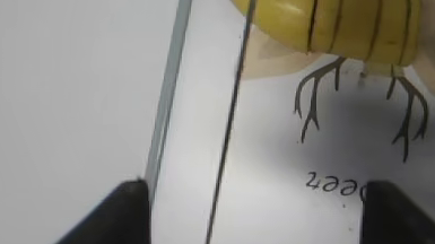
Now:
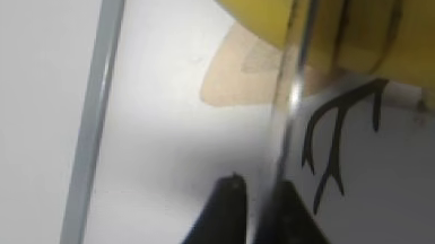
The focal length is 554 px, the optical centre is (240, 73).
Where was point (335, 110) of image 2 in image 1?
[312, 79]
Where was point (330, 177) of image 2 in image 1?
[311, 120]
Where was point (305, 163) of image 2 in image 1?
[296, 112]
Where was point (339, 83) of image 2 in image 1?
[316, 62]
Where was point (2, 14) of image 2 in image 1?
[114, 30]
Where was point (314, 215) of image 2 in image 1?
[301, 143]
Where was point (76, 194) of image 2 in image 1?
[157, 137]
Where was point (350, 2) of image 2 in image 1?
[315, 11]
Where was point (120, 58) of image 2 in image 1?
[185, 53]
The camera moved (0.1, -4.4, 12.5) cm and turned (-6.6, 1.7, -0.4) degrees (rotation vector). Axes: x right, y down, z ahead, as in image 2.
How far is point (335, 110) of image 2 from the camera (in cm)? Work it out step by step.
In image 1: (312, 79)
Lens distortion: small
Without the rotation = (312, 79) rotated by (6.6, -1.7, 0.4) degrees = (296, 16)
Shift in y = 16 - 110 = -94 px
Pixels from centre = 16 - 73 = -57 px
Depth = (focal length * move down - pixels from centre * move ahead) / shift = (554 * (-4.4) - (-57) * 12.5) / (-94) = (-2437.6 - (-712.5)) / (-94) = -1725.1 / (-94) = 18.4 cm
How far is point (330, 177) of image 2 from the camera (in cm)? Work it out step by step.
In image 1: (311, 120)
Lens distortion: small
Without the rotation = (311, 120) rotated by (6.6, -1.7, 0.4) degrees = (294, 56)
Shift in y = 56 - 177 = -121 px
Pixels from centre = 56 - 73 = -17 px
Depth = (focal length * move down - pixels from centre * move ahead) / shift = (554 * (-4.4) - (-17) * 12.5) / (-121) = (-2437.6 - (-212.5)) / (-121) = -2225.1 / (-121) = 18.4 cm
